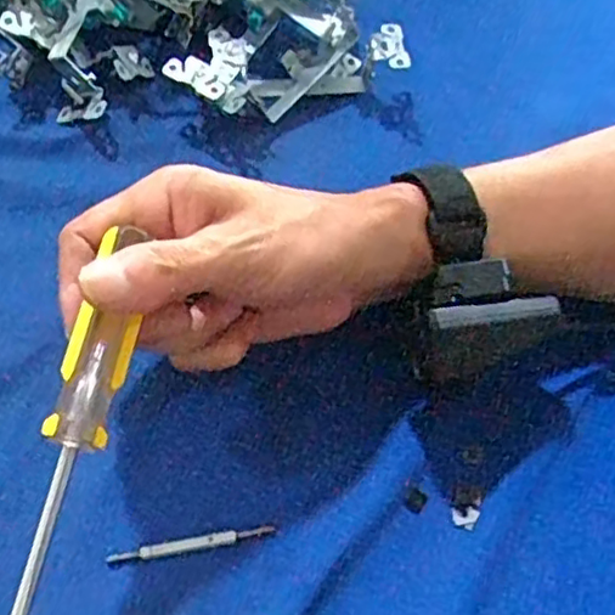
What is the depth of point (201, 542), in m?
0.32
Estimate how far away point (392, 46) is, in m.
0.41
